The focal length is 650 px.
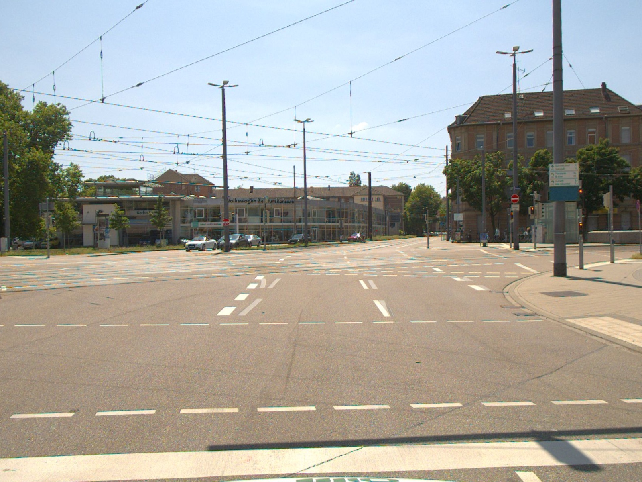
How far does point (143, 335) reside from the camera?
10.2 m

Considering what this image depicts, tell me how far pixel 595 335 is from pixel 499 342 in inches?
77.6

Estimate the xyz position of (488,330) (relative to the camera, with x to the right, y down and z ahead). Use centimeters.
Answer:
(278, 142, 1081)

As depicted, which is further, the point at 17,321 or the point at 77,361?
the point at 17,321

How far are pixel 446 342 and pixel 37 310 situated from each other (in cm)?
860

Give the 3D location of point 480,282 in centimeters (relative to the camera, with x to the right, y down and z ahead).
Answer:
(505, 127, 2057)

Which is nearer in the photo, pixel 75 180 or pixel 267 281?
pixel 267 281

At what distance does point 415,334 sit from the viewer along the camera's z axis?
416 inches

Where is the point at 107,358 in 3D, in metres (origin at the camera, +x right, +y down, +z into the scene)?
(-2.71, 1.42, 8.21)

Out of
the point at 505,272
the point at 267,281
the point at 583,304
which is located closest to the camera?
the point at 583,304

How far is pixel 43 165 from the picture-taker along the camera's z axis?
71194 millimetres

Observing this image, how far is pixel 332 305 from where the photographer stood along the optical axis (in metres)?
14.7

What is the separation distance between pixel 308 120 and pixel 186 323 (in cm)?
6647

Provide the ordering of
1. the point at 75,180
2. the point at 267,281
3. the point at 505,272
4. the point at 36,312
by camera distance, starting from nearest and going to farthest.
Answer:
the point at 36,312 → the point at 267,281 → the point at 505,272 → the point at 75,180

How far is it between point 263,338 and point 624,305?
8.19 meters

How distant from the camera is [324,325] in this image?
11.5 m

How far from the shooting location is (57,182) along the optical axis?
75.6 metres

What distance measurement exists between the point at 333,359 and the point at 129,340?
3332mm

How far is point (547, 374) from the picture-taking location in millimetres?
7422

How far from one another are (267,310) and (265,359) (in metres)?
5.52

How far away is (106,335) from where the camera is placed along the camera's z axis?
33.5 feet

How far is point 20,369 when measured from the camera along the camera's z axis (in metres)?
7.51

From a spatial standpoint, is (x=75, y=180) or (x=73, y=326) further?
(x=75, y=180)
